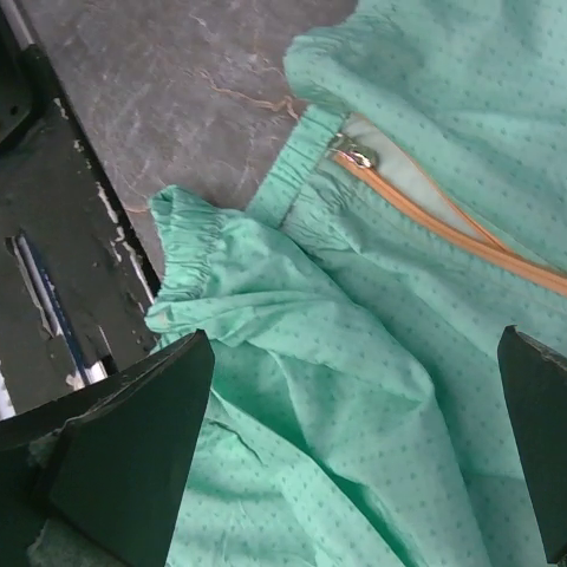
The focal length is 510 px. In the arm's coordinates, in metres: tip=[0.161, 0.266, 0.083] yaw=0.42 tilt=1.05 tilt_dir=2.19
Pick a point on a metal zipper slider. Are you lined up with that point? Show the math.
Metal zipper slider: at (343, 144)
Going straight down, the gripper lands at: (398, 344)
Gap right in the image ≈ -0.032 m
Gap up in the image ≈ 0.093 m
Image right, in the arm's axes = (cos(yaw), sin(yaw)) = (cos(0.42), sin(0.42)) = (0.913, 0.408)
Image up, in the arm's axes = (-sin(yaw), cos(yaw)) = (-0.408, 0.913)
Move = gap right · image right + gap up · image up = -0.032 · (0.913, 0.408) + 0.093 · (-0.408, 0.913) = (-0.067, 0.072) m
Target = tip + move = (0.161, 0.266) + (-0.067, 0.072) = (0.094, 0.338) m
Length of the move = √((-0.067)² + 0.072²) = 0.098 m
Lined up (within 0.02 m)? 0.098 ≥ 0.02, so no
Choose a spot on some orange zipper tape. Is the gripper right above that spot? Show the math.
Orange zipper tape: at (566, 286)
Going straight down, the gripper lands at: (398, 344)
Gap right in the image ≈ 0.061 m
Gap up in the image ≈ 0.020 m
Image right, in the arm's axes = (cos(yaw), sin(yaw)) = (cos(0.42), sin(0.42)) = (0.913, 0.408)
Image up, in the arm's axes = (-sin(yaw), cos(yaw)) = (-0.408, 0.913)
Move = gap right · image right + gap up · image up = 0.061 · (0.913, 0.408) + 0.020 · (-0.408, 0.913) = (0.048, 0.043) m
Target = tip + move = (0.161, 0.266) + (0.048, 0.043) = (0.209, 0.309) m
Length of the move = √(0.048² + 0.043²) = 0.064 m
Lined up (within 0.02 m)? 0.064 ≥ 0.02, so no
